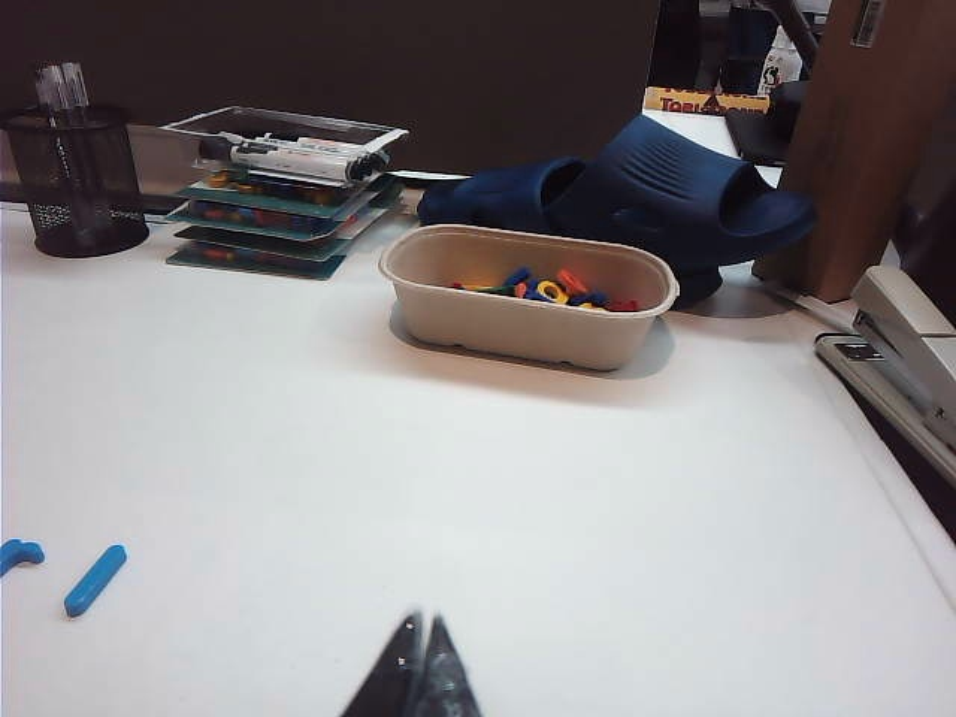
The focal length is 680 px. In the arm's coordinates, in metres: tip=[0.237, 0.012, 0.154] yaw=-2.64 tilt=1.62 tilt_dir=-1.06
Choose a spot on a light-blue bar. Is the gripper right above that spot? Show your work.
Light-blue bar: at (94, 580)
Spot straight below the gripper: below the image
Gap right in the image ≈ -0.140 m
Gap up in the image ≈ 0.120 m
Image right, in the arm's axes = (cos(yaw), sin(yaw)) = (cos(-2.64), sin(-2.64)) = (-0.877, -0.481)
Image up, in the arm's axes = (-sin(yaw), cos(yaw)) = (0.481, -0.877)
Move = gap right × image right + gap up × image up = -0.140 × (-0.877, -0.481) + 0.120 × (0.481, -0.877) = (0.180, -0.038) m
New position = tip + move = (0.237, 0.012) + (0.180, -0.038) = (0.417, -0.026) m
Length of the move = √(0.180² + (-0.038)²) = 0.184 m
Lined up (within 0.02 m)? 0.184 ≥ 0.02, so no
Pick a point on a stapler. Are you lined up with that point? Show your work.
Stapler: at (896, 351)
Spot straight below the gripper: below the image
Gap right in the image ≈ 0.248 m
Gap up in the image ≈ 0.294 m
Image right, in the arm's axes = (cos(yaw), sin(yaw)) = (cos(-2.64), sin(-2.64)) = (-0.877, -0.481)
Image up, in the arm's axes = (-sin(yaw), cos(yaw)) = (0.481, -0.877)
Move = gap right × image right + gap up × image up = 0.248 × (-0.877, -0.481) + 0.294 × (0.481, -0.877) = (-0.076, -0.377) m
New position = tip + move = (0.237, 0.012) + (-0.076, -0.377) = (0.161, -0.365) m
Length of the move = √((-0.076)² + (-0.377)²) = 0.385 m
Lined up (within 0.02 m)? 0.385 ≥ 0.02, so no
